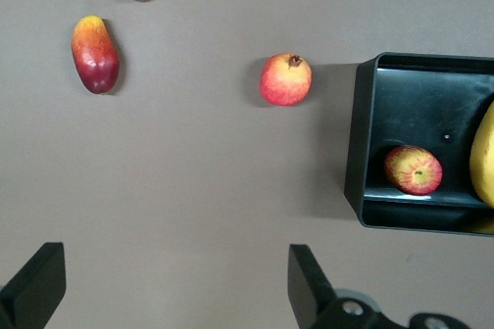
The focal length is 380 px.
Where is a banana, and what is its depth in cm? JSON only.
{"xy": [492, 140], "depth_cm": 55.3}
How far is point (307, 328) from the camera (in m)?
0.088
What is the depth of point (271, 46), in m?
0.608
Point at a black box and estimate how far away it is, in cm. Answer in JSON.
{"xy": [426, 101], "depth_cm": 59.9}
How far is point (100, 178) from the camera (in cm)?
65.3
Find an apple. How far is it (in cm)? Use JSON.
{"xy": [414, 169], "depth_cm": 54.6}
